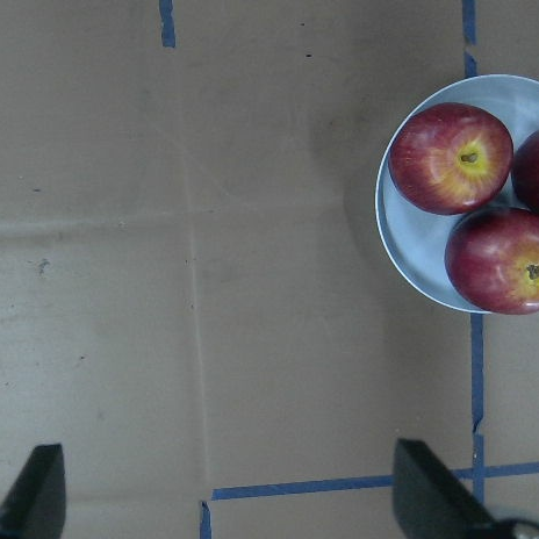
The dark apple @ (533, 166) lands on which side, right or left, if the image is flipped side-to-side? Left.
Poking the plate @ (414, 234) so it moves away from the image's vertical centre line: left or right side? Left.
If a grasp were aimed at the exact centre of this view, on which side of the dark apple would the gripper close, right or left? Left.
